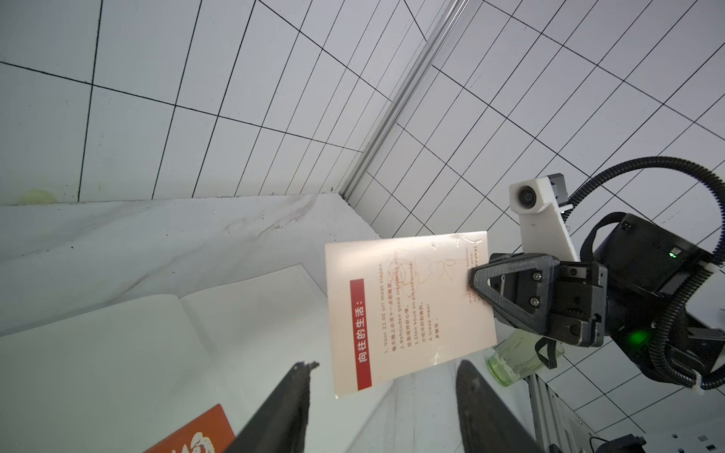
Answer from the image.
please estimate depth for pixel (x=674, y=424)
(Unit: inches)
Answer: Maybe 22.0 inches.
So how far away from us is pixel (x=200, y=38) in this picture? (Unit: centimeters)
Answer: The camera is 31.9 centimeters from pixel (x=200, y=38).
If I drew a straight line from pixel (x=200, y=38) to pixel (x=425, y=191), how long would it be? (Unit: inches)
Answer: Around 22.5 inches.
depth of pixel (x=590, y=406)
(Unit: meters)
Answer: I'd estimate 0.625 meters.
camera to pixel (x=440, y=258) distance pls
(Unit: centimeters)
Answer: 19.7 centimeters or so.
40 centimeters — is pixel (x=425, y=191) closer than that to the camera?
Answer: No.
